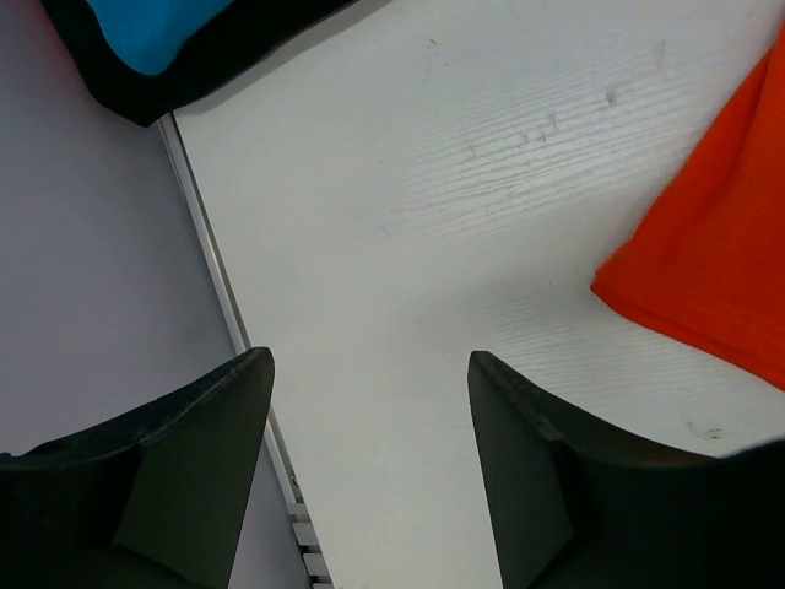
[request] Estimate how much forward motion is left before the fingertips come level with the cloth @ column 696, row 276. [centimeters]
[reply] Along the tool axis, the cloth @ column 696, row 276 sits beyond the tool tip by 8.3 centimeters.
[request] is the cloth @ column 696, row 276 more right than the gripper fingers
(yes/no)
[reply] yes
